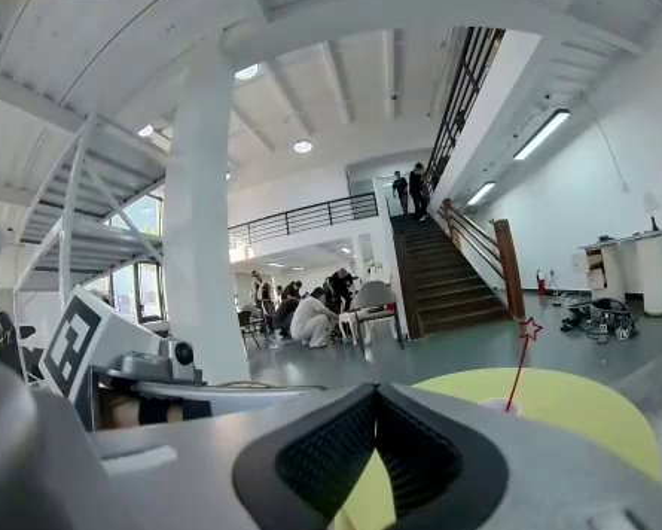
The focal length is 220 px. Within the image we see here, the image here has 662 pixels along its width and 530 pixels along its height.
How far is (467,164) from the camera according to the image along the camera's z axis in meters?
2.828

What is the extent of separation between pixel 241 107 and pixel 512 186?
22.472ft

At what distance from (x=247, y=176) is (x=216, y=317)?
307.77 inches

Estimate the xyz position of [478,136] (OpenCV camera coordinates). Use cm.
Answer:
(177.6, -167.6, 223.1)

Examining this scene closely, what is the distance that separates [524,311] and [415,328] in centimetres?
139.4

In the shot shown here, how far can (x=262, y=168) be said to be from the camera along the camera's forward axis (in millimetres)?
7512

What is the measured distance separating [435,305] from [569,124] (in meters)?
3.096

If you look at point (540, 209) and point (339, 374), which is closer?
point (339, 374)

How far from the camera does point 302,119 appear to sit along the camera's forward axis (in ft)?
20.879

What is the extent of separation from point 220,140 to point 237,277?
7546 mm

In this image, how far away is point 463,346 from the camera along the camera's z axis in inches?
70.91

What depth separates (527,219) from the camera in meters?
3.020

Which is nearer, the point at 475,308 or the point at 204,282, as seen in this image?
the point at 204,282

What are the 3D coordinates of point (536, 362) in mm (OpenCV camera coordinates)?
(1379, 682, 1061)

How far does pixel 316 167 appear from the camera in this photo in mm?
7099

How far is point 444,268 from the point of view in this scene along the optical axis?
3477 millimetres

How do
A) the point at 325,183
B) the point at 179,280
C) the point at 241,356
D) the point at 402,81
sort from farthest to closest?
the point at 325,183
the point at 402,81
the point at 241,356
the point at 179,280

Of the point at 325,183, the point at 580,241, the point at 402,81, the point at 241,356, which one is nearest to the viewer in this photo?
the point at 241,356

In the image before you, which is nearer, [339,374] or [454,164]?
[339,374]

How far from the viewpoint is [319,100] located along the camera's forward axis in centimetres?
577.7

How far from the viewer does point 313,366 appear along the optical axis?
2.259 meters

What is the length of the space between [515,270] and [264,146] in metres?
7.743

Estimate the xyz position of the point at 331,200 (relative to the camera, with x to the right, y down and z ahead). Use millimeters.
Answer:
(-35, -2000, 6899)
